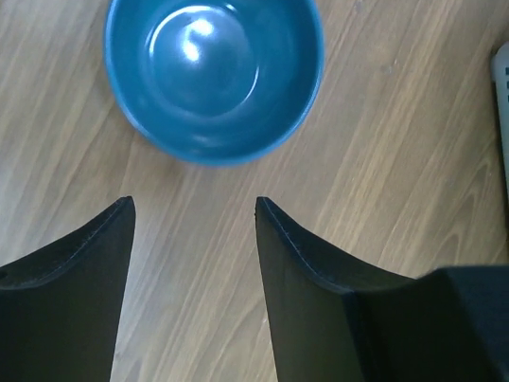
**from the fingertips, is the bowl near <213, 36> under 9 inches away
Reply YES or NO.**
YES

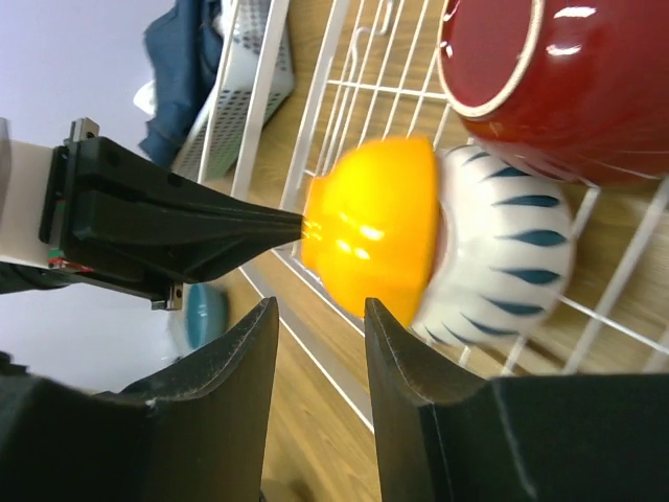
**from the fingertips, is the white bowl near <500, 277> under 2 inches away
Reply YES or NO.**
NO

